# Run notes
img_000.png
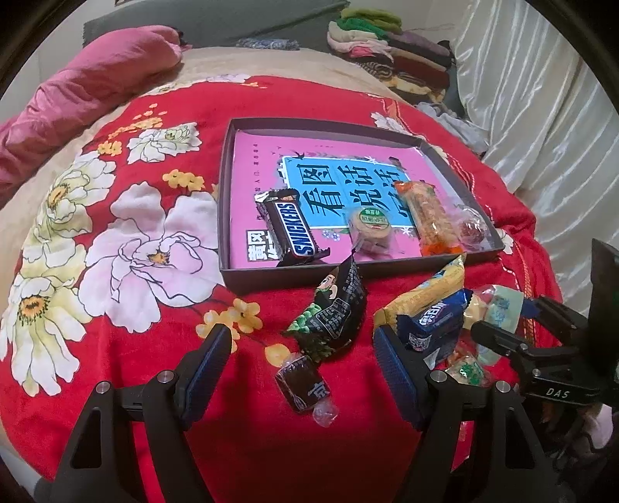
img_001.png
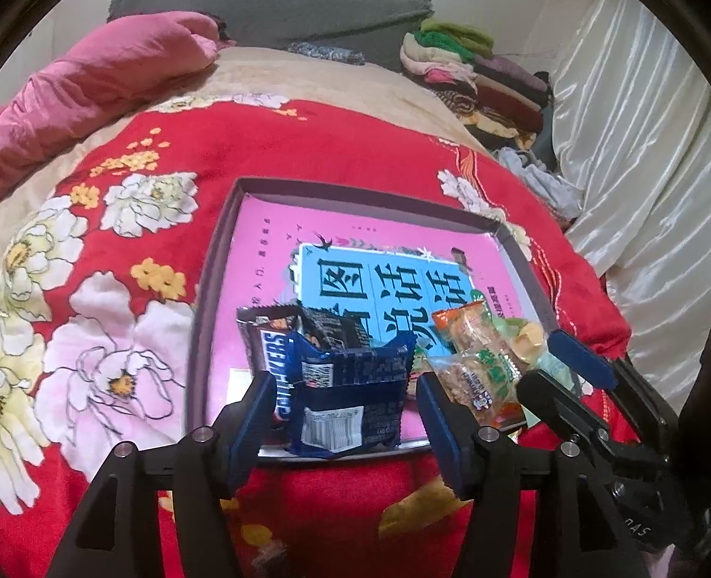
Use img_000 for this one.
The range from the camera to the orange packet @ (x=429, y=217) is 20.8 cm.
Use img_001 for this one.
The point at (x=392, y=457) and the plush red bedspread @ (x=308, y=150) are 36.5 cm apart.
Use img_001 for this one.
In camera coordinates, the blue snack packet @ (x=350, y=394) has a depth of 12.7 cm.
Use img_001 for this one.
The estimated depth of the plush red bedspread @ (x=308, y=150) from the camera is 35.8 cm.
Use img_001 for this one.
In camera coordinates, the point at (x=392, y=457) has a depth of 14.7 cm.
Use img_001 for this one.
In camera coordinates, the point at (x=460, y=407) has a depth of 8.8 cm.
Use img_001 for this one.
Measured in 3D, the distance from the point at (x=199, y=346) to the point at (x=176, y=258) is 7.9 cm.
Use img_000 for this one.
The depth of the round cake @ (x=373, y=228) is 18.6 cm.
